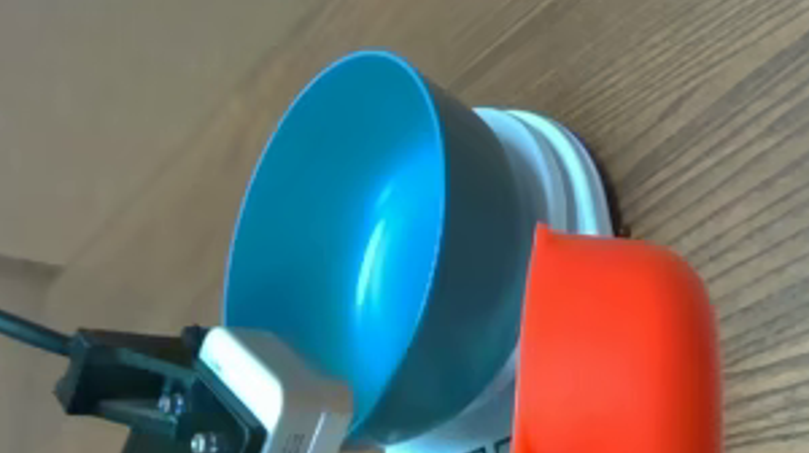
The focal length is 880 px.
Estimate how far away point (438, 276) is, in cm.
29.5
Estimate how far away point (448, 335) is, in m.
0.309
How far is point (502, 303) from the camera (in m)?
0.329
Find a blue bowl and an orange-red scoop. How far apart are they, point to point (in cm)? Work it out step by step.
Blue bowl: pixel (378, 262), depth: about 42.9 cm
Orange-red scoop: pixel (618, 403), depth: about 11.2 cm
Offset in the image plane: about 8.7 cm
Depth offset = 42.9 - 11.2 = 31.7 cm
Distance = sqrt(offset in the image plane^2 + depth offset^2) = sqrt(8.7^2 + 31.7^2) = 32.9 cm
